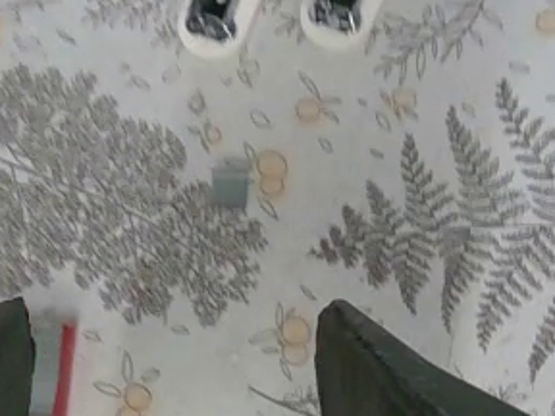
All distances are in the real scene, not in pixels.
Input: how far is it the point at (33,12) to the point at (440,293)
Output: The distance from the point at (33,12) to the point at (440,293) is 18.9 cm.
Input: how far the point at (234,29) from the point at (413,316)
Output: The distance of the point at (234,29) from the point at (413,316) is about 12.0 cm.
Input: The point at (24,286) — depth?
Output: The point at (24,286) is at a depth of 30.5 cm.
